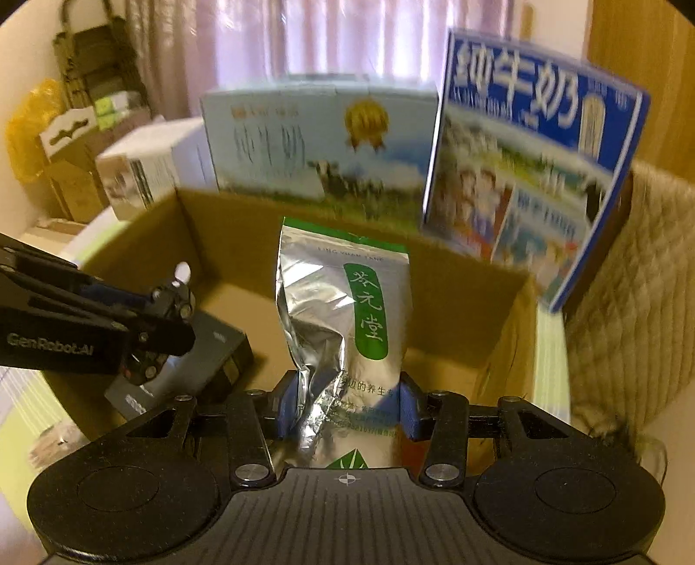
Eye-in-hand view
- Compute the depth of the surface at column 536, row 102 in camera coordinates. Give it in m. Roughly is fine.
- 0.23 m
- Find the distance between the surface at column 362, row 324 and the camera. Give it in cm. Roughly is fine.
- 13 cm
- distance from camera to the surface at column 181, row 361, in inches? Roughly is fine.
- 10 in
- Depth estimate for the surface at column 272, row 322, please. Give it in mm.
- 329 mm
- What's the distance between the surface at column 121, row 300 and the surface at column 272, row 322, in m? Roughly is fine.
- 0.18 m
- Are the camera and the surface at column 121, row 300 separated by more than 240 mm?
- no
